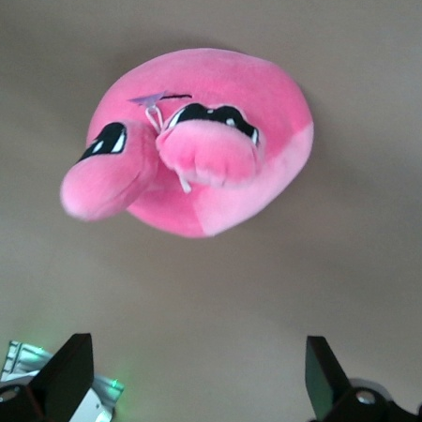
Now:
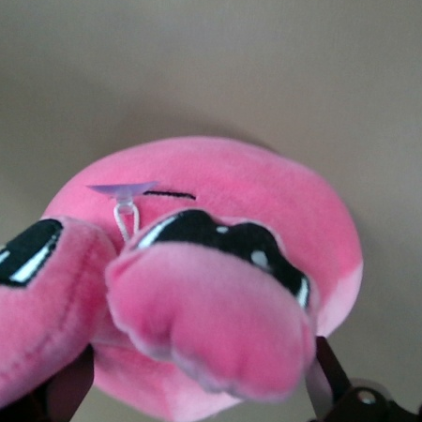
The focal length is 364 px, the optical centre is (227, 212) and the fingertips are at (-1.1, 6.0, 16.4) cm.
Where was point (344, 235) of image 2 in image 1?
[295, 106]
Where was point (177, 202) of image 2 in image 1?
[181, 101]
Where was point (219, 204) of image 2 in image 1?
[207, 98]
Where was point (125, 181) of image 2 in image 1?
[145, 93]
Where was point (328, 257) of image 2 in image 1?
[282, 121]
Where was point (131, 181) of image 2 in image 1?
[150, 92]
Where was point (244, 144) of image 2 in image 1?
[218, 51]
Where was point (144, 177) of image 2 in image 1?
[157, 89]
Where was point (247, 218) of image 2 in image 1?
[223, 104]
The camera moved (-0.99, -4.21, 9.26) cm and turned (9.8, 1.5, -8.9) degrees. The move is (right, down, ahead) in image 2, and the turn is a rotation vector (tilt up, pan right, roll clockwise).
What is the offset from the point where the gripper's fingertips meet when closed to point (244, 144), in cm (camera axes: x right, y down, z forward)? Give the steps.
Same point in image 1: (218, 51)
Lens distortion: small, but the shift is too small to rely on once the turn is undone
Estimated depth: about 23.4 cm
Right of the camera = (x - centre x) * depth / focal length = (244 - 227) * 23.4 / 364 = 1.1 cm
Down from the camera = (y - centre y) * depth / focal length = (144 - 212) * 23.4 / 364 = -4.4 cm
From the fingertips = (right, down, depth) - fingertips = (1.1, -4.4, 23.4) - (-1.1, 6.0, 16.4) = (2.2, -10.4, 7.0) cm
Between the fingers? no
